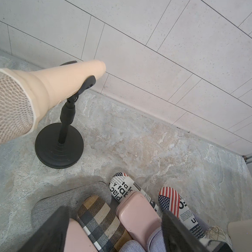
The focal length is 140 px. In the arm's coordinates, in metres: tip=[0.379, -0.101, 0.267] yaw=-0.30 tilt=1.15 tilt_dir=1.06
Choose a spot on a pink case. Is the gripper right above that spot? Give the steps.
Pink case: at (137, 214)
Where the gripper would land: (62, 231)
Gap right in the picture ≈ 0.135 m
Gap up in the picture ≈ 0.026 m
Picture right, in the arm's axes = (cos(yaw), sin(yaw)) = (cos(-0.30), sin(-0.30)) = (0.955, -0.296)
Picture up, in the arm's axes = (-sin(yaw), cos(yaw)) = (0.296, 0.955)
Move = gap right · picture right + gap up · picture up = 0.135 · (0.955, -0.296) + 0.026 · (0.296, 0.955) = (0.137, -0.015) m
Target = tip + move = (0.379, -0.101) + (0.137, -0.015) = (0.516, -0.116) m
Length of the move = √(0.137² + (-0.015)²) = 0.138 m
Lined up (within 0.02 m)? 0.138 ≥ 0.02, so no
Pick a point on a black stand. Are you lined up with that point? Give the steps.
Black stand: at (59, 145)
Where the gripper would land: (62, 231)
Gap right in the picture ≈ -0.043 m
Gap up in the picture ≈ 0.158 m
Picture right, in the arm's axes = (cos(yaw), sin(yaw)) = (cos(-0.30), sin(-0.30)) = (0.955, -0.296)
Picture up, in the arm's axes = (-sin(yaw), cos(yaw)) = (0.296, 0.955)
Move = gap right · picture right + gap up · picture up = -0.043 · (0.955, -0.296) + 0.158 · (0.296, 0.955) = (0.006, 0.164) m
Target = tip + move = (0.379, -0.101) + (0.006, 0.164) = (0.385, 0.063) m
Length of the move = √(0.006² + 0.164²) = 0.164 m
Lined up (within 0.02 m)? 0.164 ≥ 0.02, so no
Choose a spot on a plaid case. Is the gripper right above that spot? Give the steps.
Plaid case: at (101, 217)
Where the gripper would land: (62, 231)
Gap right in the picture ≈ 0.058 m
Gap up in the picture ≈ 0.019 m
Picture right, in the arm's axes = (cos(yaw), sin(yaw)) = (cos(-0.30), sin(-0.30)) = (0.955, -0.296)
Picture up, in the arm's axes = (-sin(yaw), cos(yaw)) = (0.296, 0.955)
Move = gap right · picture right + gap up · picture up = 0.058 · (0.955, -0.296) + 0.019 · (0.296, 0.955) = (0.061, 0.001) m
Target = tip + move = (0.379, -0.101) + (0.061, 0.001) = (0.440, -0.100) m
Length of the move = √(0.061² + 0.001²) = 0.061 m
Lined up (within 0.02 m)? 0.061 ≥ 0.02, so no
